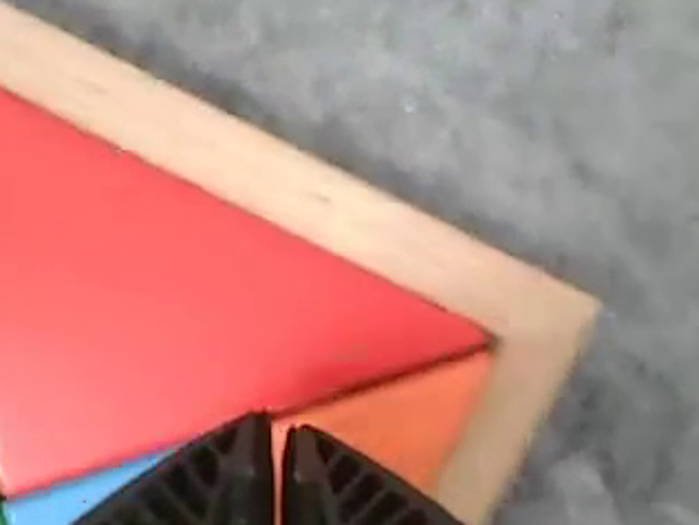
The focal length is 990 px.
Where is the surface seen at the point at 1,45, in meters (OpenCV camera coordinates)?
(-0.045, -0.028, 0.130)

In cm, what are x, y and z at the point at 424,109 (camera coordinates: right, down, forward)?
(1.1, -2.2, 14.0)

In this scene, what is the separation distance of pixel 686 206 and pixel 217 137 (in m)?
0.07

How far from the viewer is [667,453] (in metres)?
0.14

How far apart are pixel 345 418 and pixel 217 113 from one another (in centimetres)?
4.4

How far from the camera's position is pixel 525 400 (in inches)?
5.28

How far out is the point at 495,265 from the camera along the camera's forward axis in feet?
0.44

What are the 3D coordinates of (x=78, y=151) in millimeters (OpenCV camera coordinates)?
(-36, -15, 131)

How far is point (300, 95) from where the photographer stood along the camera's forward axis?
5.53 inches

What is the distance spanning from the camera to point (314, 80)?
140 mm

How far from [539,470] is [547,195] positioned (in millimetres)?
40

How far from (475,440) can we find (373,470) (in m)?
0.03

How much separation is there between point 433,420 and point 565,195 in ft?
0.12

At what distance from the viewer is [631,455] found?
0.466ft

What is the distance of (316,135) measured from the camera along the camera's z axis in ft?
0.46

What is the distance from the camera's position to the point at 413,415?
0.440 feet

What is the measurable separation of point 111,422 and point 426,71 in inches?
2.55

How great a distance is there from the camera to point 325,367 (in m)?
0.13
